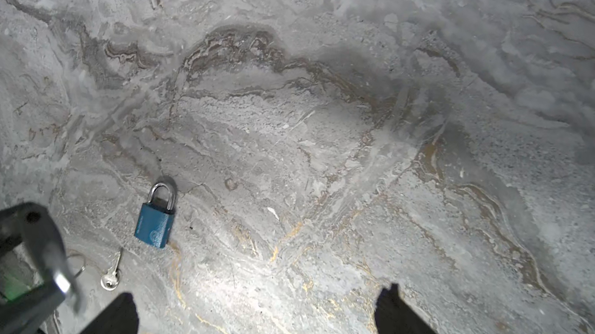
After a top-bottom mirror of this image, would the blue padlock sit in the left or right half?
left

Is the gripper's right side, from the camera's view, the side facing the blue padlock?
no

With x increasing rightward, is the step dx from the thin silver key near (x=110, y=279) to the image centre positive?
yes

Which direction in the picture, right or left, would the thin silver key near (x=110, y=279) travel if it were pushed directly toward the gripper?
right

